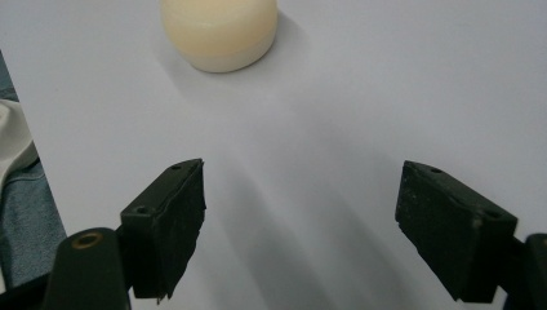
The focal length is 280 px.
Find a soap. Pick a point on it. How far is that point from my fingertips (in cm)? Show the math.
Where the fingertips would meet: at (295, 176), depth ≈ 11.2 cm
Soap: at (221, 29), depth ≈ 14.4 cm
Forward = object depth − fingertip depth = 14.4 − 11.2 = 3.2 cm
Right of the fingertips ≈ -3.5 cm
Down from the fingertips ≈ -7.3 cm
Total distance = √(forward² + right² + down²) = √(3.2² + (-3.5)² + (-7.3)²) = 8.7 cm
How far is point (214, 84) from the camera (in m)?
0.166
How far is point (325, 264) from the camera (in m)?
0.117
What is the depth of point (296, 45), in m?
0.173
